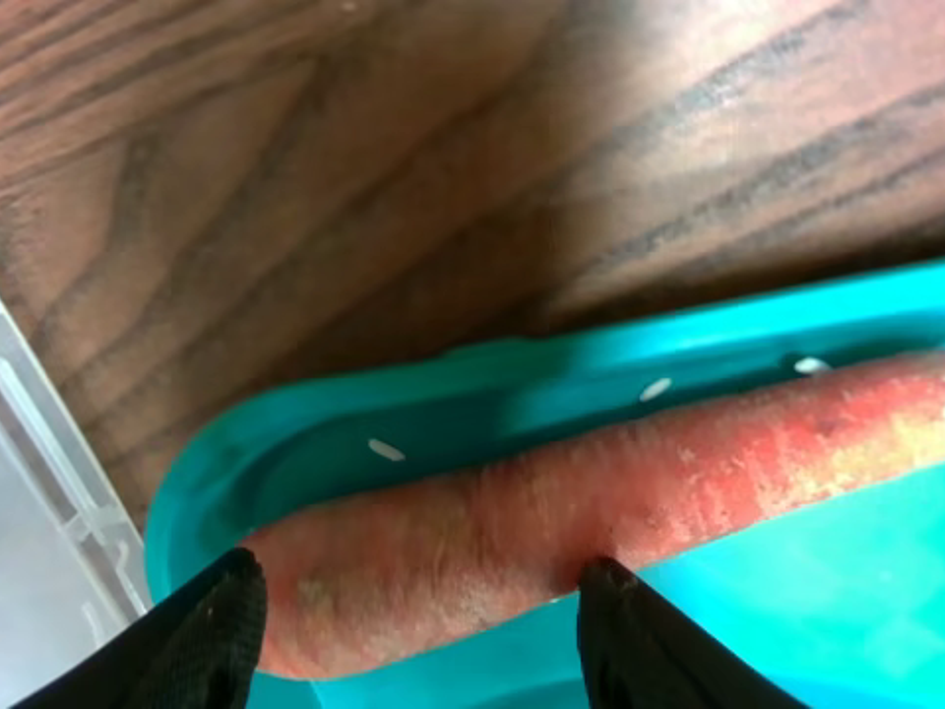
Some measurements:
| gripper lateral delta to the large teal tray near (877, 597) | right by 8.2 cm |
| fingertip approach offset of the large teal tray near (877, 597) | 1.2 cm |
